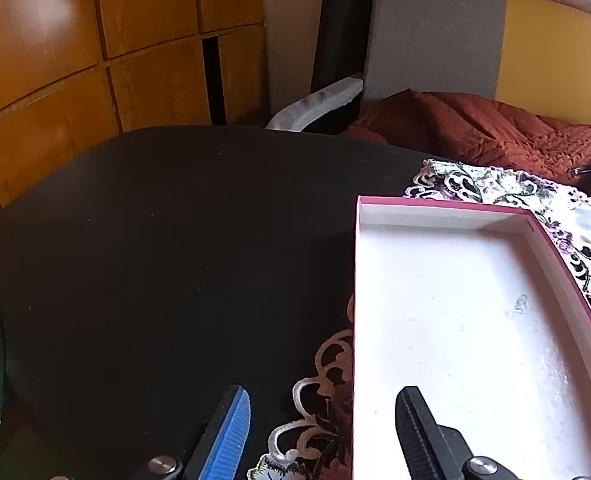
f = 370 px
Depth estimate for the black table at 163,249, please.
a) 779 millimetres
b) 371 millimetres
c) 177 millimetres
b) 371 millimetres

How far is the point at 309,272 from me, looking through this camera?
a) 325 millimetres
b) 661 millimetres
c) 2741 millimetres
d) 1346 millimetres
a) 325 millimetres

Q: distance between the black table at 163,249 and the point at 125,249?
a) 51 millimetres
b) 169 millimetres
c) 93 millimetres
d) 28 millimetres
a) 51 millimetres

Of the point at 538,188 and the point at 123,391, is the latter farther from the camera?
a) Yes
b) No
b) No

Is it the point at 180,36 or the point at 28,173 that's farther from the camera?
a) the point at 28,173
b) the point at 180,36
b) the point at 180,36

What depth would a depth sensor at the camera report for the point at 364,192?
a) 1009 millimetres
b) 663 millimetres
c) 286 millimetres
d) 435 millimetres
d) 435 millimetres

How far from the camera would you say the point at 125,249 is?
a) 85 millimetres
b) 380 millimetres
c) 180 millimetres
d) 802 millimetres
b) 380 millimetres

